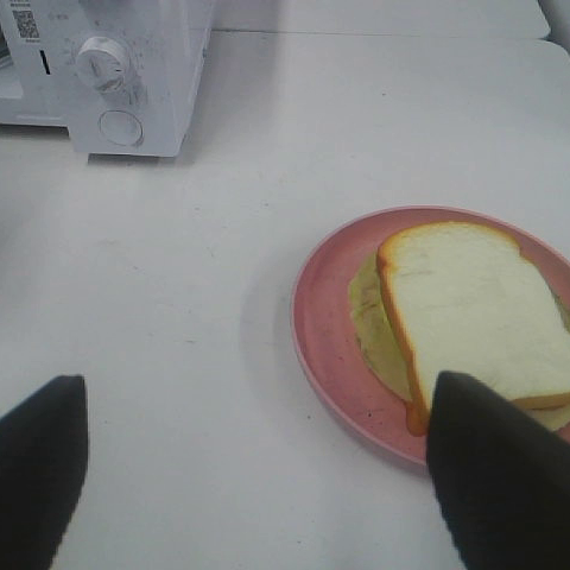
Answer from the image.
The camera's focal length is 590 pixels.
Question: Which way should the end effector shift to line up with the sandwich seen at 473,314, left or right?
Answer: Right, I think.

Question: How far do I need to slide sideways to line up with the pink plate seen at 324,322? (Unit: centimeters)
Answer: Should be 5.2cm to the right.

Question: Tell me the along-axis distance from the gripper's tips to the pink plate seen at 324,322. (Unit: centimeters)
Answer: The pink plate seen at 324,322 is 27.2cm ahead.

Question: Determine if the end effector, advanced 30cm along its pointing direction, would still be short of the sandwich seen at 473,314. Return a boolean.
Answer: false

